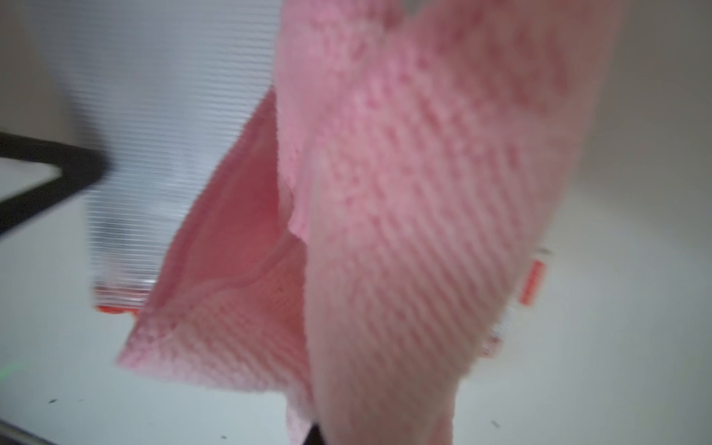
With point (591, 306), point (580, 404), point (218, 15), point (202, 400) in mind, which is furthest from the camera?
point (202, 400)

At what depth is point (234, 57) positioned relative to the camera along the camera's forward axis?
11.2cm

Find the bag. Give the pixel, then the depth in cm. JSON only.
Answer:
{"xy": [162, 115], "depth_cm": 12.4}

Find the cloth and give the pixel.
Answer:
(405, 193)

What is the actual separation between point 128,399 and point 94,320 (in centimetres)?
7.8

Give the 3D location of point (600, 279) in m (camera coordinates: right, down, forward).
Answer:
(0.125, 0.028, 0.127)

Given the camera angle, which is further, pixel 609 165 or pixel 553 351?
pixel 553 351

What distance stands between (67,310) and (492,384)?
0.298 meters

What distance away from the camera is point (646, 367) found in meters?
0.141

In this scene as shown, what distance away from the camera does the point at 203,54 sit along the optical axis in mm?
113

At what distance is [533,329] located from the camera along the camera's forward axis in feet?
0.461

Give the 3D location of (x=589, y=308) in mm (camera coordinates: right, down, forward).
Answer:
(125, 44, 133)

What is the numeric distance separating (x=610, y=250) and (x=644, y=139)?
48 millimetres

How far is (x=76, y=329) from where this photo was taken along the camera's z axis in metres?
0.186

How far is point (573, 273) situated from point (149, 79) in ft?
0.749

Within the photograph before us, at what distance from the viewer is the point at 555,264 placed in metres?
0.127

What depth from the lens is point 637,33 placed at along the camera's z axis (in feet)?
0.313

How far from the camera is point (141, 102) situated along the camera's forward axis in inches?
4.85

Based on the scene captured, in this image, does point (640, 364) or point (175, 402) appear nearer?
point (640, 364)
